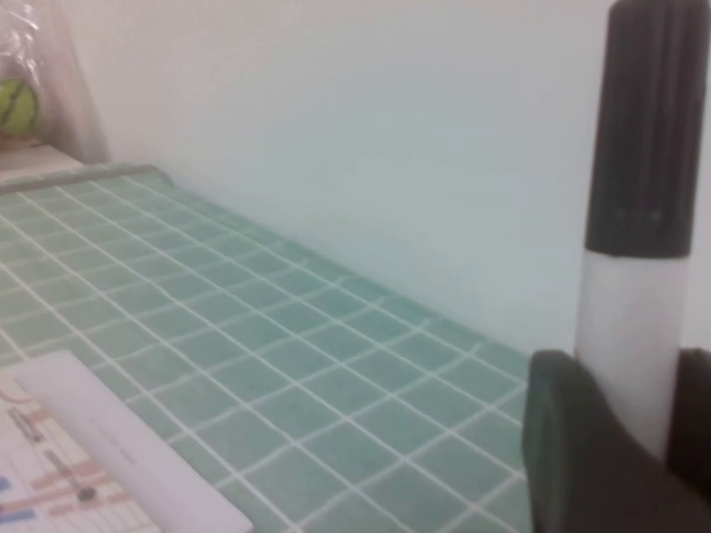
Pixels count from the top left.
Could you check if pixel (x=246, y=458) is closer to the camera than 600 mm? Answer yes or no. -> yes
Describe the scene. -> A marker with a black cap and white body stands upright between the dark gripper fingers on the right. Below is a green surface with a pale grid, with a white flat object bearing a colorful printed design at the lower left. A pale wall fills the background, and a green striped round object in clear plastic is at the upper left.
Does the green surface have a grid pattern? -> Yes, pale lines form a grid across the green surface.
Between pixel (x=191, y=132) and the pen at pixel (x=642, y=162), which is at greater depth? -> pixel (x=191, y=132)
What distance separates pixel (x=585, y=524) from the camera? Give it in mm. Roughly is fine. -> 66
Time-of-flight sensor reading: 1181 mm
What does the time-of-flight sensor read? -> The time-of-flight sensor reads 1181 mm.
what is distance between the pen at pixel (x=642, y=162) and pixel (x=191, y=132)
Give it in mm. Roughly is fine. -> 714
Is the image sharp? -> No, the image looks somewhat soft and blurry.
